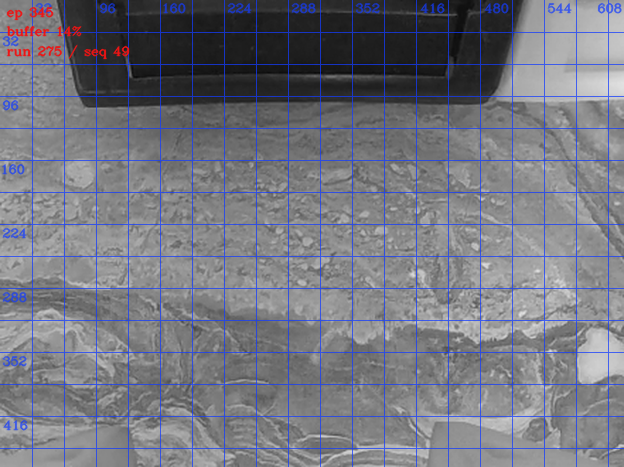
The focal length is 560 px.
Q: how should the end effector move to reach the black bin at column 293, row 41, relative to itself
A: Along the gripper's own axes, the black bin at column 293, row 41 is offset from the fingertips by 0.1 inches to the right, 2.2 inches up and 3.6 inches forward.
